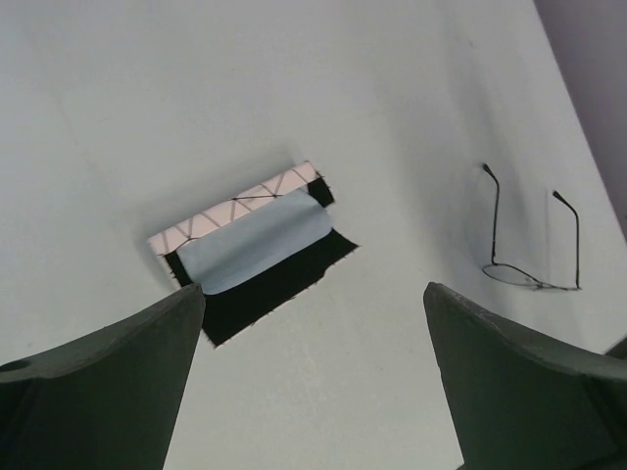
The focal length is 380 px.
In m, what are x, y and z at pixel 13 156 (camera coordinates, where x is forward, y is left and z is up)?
(0.292, 0.234, 0.063)

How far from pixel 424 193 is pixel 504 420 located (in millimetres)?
378

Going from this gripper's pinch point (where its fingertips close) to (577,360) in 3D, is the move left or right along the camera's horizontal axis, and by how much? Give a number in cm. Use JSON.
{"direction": "right", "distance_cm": 5.2}

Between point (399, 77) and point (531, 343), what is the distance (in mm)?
430

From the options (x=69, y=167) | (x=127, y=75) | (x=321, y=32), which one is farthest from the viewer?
(x=321, y=32)

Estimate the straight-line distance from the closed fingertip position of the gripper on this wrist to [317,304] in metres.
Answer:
0.23

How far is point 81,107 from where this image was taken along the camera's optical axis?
31.5 cm

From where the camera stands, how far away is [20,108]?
11.73 inches

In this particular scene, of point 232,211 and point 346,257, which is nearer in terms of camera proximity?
point 232,211

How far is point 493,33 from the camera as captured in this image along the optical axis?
0.54 meters

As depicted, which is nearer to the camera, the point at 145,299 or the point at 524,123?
the point at 145,299

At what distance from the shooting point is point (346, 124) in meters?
0.42

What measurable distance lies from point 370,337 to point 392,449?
0.11 meters

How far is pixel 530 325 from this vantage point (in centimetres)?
48.0

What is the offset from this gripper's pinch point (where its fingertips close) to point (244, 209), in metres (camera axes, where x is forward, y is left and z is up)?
(0.178, 0.060, 0.042)

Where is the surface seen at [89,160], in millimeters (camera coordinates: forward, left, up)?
(313, 187, 64)

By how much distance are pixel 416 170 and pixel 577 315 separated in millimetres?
311

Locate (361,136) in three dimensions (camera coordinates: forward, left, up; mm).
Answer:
(421, -50, 112)

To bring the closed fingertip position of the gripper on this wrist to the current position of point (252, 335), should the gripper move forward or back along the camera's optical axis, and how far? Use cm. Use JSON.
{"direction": "forward", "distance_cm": 19.4}

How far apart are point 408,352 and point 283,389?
0.14m

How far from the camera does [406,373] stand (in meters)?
0.40

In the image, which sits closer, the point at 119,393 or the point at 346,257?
the point at 119,393

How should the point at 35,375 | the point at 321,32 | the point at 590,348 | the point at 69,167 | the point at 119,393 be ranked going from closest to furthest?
the point at 35,375 < the point at 119,393 < the point at 69,167 < the point at 321,32 < the point at 590,348

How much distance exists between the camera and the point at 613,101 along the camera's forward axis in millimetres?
594

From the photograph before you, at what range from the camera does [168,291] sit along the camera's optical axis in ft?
1.05

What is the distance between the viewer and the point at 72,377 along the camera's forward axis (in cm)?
7.0

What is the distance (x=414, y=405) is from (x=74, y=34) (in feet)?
1.54
